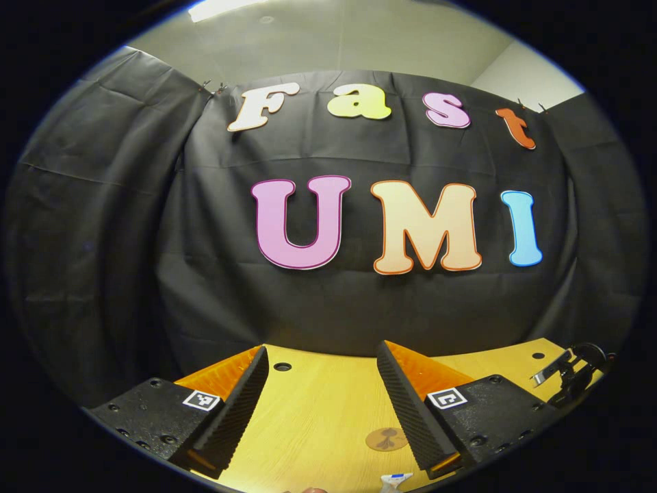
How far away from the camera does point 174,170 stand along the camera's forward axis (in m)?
0.758

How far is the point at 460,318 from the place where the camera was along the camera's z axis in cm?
55.0

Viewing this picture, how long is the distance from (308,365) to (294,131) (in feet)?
3.098

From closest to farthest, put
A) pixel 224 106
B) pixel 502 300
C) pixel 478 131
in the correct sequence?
pixel 502 300, pixel 478 131, pixel 224 106

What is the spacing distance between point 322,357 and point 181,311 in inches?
23.09

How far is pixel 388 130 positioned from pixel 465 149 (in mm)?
307

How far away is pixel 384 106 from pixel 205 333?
1281mm

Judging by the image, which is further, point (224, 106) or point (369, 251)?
point (224, 106)

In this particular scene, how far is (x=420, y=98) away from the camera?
2.293 feet

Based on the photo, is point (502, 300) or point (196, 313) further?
point (196, 313)

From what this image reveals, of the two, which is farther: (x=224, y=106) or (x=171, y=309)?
(x=224, y=106)

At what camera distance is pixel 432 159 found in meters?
0.648

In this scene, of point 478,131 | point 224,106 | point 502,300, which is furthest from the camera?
point 224,106

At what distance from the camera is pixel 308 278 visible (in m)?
0.666

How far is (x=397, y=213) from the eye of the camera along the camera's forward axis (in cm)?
63.2

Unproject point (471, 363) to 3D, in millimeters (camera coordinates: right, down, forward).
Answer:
(455, 411, 482)

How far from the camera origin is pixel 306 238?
687 millimetres

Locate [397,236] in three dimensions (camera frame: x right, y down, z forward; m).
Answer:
(0.206, -0.034, 0.625)

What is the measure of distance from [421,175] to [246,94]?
1.015 metres

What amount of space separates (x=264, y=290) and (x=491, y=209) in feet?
2.700

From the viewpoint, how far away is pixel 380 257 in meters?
0.636

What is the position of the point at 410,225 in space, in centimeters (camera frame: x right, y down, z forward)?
(24.7, -7.1, 62.0)

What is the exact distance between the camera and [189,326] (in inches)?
27.54
